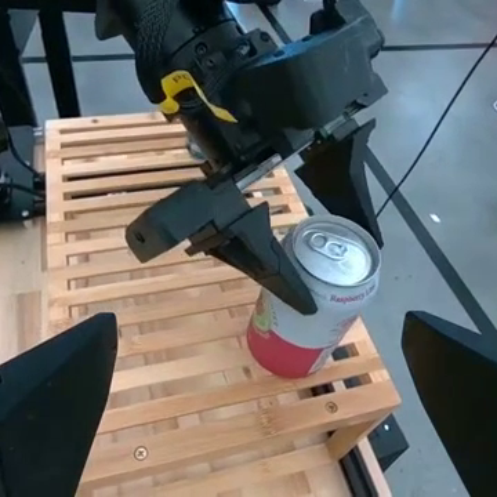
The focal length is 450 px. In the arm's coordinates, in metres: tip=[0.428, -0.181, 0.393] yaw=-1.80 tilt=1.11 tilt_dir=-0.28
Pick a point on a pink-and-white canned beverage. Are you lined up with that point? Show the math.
Pink-and-white canned beverage: at (332, 249)
Where the gripper would land if lowered straight down: below the image
Error right in the image ~ 0.065 m
Error up in the image ~ 0.125 m
Image right, in the arm's axes = (cos(yaw), sin(yaw)) = (cos(-1.80), sin(-1.80)) = (-0.227, -0.974)
Image up, in the arm's axes = (-sin(yaw), cos(yaw)) = (0.974, -0.227)
Move = error right * image right + error up * image up = 0.065 * (-0.227, -0.974) + 0.125 * (0.974, -0.227) = (0.107, -0.092) m
New position = tip + move = (0.428, -0.181) + (0.107, -0.092) = (0.535, -0.273) m
Length of the move = sqrt(0.107**2 + (-0.092)**2) = 0.141 m
Lined up (within 0.02 m)? 0.141 >= 0.02, so no
